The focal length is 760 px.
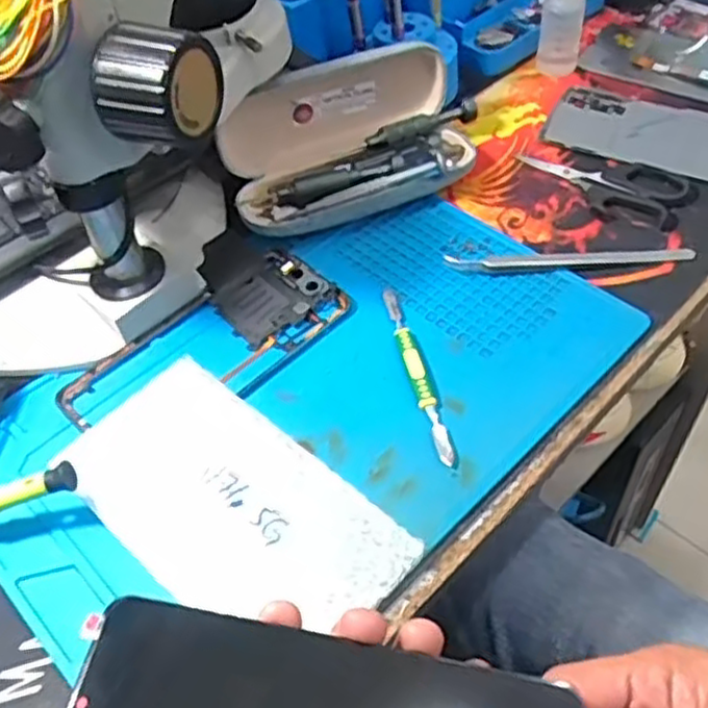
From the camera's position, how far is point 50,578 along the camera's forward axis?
35.6 cm

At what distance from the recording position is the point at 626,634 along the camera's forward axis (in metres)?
0.473

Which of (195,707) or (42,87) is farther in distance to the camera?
(42,87)

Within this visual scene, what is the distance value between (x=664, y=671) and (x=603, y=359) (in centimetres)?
18.7

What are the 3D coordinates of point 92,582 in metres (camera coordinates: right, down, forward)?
(-0.121, 0.106, 0.351)

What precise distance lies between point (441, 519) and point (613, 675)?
11.2cm

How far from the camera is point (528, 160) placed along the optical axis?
0.521 metres

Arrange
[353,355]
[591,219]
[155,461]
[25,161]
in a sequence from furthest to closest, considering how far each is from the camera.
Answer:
[591,219], [353,355], [155,461], [25,161]

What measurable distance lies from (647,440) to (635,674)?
1.944ft

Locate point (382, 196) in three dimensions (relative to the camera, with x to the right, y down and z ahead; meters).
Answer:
(0.018, -0.100, 0.479)

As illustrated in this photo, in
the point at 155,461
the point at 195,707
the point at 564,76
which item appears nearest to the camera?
the point at 195,707

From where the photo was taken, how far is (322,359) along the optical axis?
0.424 metres

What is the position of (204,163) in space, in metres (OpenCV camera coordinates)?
(-0.101, -0.129, 0.514)

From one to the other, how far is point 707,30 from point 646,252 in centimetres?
25.7

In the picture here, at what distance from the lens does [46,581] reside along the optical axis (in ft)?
1.166

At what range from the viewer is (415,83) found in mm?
509

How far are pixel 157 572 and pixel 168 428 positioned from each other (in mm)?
79

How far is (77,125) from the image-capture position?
1.162ft

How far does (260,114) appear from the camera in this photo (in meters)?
0.490

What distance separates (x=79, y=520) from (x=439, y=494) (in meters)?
0.177

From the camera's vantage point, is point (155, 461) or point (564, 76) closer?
point (155, 461)

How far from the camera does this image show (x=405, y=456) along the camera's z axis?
0.383m

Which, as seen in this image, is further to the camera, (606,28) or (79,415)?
(606,28)
